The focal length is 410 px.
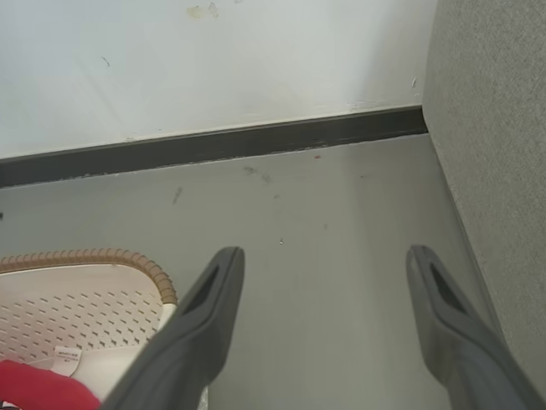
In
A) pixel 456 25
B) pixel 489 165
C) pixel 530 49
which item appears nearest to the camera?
pixel 530 49

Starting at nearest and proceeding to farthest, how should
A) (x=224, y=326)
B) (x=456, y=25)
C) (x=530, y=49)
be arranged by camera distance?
(x=224, y=326) < (x=530, y=49) < (x=456, y=25)

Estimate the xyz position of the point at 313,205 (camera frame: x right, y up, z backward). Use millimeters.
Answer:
(53, 0, -530)

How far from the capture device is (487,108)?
0.272m

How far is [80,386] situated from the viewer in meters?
0.423

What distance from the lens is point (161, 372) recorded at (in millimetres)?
74

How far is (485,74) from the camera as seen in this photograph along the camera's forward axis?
273 mm

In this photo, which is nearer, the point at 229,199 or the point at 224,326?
the point at 224,326

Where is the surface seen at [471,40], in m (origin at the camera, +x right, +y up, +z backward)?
(0.148, 0.124, -0.299)

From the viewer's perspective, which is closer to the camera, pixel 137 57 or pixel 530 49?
pixel 530 49

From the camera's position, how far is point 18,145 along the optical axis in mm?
625

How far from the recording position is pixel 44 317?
407 mm

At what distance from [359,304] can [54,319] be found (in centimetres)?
30.0

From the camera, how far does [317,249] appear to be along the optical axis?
48.7cm

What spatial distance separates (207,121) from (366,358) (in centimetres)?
36.9

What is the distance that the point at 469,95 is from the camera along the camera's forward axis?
0.304 metres

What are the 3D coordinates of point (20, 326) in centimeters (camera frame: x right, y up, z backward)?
(-24.0, -11.7, -41.6)

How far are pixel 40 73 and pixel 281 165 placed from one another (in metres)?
0.303

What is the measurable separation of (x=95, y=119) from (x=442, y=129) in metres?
0.443

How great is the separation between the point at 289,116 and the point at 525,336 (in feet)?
1.347

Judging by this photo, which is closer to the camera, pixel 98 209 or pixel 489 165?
pixel 489 165

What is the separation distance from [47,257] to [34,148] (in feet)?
1.075

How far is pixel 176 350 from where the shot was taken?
0.257 ft
